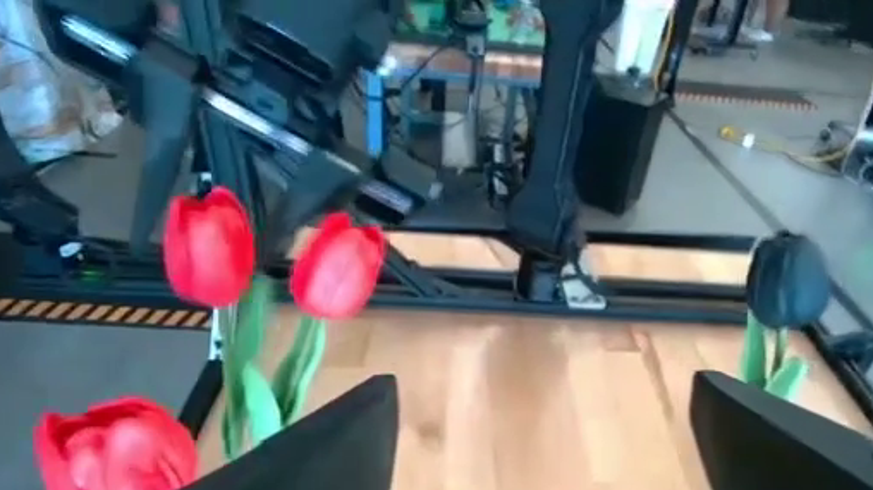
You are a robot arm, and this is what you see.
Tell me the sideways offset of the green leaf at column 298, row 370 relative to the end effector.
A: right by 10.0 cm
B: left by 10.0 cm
B: left by 10.0 cm
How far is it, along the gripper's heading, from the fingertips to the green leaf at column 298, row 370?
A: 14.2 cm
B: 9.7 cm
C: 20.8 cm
A: 14.2 cm
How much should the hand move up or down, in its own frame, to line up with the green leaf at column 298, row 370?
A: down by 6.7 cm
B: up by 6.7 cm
A: down by 6.7 cm
